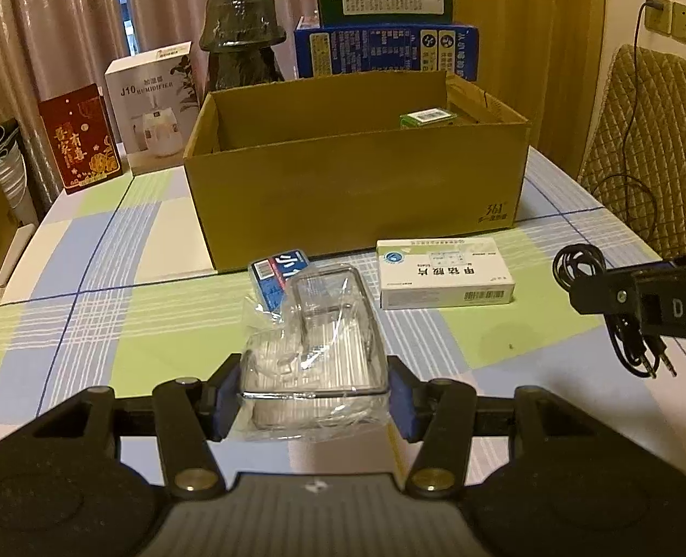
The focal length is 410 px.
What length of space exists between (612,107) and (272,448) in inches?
40.15

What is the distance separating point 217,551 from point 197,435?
33mm

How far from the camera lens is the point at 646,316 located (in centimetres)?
14.3

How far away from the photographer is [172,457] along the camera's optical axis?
0.07 meters

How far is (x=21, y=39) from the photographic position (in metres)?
0.95

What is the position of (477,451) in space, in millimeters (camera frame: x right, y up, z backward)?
(93, -118, -248)

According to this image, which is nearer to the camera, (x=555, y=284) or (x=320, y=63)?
(x=555, y=284)

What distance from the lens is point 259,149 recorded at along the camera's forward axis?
321 millimetres

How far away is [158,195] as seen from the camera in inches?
20.85

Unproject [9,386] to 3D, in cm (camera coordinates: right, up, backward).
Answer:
(-31.7, -10.8, -28.1)

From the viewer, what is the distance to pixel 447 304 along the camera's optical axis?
1.156ft

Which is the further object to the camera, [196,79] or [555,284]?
[196,79]

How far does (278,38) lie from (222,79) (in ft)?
0.33

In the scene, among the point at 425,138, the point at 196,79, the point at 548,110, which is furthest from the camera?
the point at 548,110

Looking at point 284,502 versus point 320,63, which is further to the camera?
point 320,63

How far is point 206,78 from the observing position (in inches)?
21.04

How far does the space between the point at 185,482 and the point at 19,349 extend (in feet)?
1.32

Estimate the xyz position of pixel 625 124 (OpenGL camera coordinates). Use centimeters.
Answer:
(68.3, 35.5, -74.1)

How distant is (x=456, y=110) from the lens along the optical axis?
0.51m

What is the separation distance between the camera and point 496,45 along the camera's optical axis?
736 mm

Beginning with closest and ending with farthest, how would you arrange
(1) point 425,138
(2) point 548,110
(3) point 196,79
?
(1) point 425,138
(3) point 196,79
(2) point 548,110

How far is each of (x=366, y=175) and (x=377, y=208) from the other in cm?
3.9

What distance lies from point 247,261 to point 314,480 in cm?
35.1
